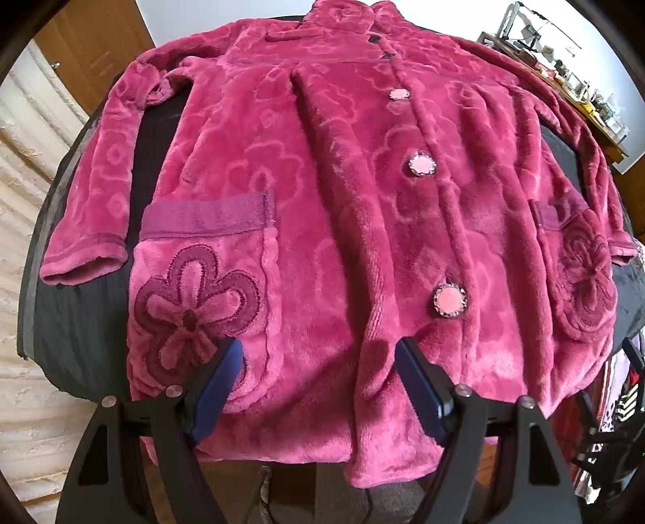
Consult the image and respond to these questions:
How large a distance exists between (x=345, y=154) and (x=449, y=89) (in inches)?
8.07

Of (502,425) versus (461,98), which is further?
(461,98)

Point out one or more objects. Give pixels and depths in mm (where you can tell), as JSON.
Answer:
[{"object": "pink fleece jacket", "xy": [347, 226], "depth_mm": 138}, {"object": "cluttered wooden shelf", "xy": [573, 80]}, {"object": "lowest button", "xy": [449, 300], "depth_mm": 121}, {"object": "black padded table", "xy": [80, 322]}]

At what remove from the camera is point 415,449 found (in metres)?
0.102

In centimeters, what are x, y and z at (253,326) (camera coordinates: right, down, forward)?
(-3.3, 2.8, 12.1)

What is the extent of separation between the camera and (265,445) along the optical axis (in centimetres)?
10.3

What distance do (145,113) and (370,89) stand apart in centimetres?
27.0

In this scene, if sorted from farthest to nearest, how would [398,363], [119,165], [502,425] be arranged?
[119,165], [398,363], [502,425]

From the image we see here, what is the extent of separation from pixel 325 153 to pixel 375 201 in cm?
5.2

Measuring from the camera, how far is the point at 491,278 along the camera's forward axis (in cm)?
13.6

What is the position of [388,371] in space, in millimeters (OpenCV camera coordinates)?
(34, 49, 110)

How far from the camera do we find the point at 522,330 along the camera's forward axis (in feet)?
0.402

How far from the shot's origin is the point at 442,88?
0.666ft

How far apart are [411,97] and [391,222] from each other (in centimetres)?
14.8

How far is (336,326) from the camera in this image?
0.417 feet

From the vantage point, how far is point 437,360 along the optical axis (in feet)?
0.366

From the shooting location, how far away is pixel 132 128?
0.179 meters

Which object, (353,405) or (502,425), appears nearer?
(502,425)
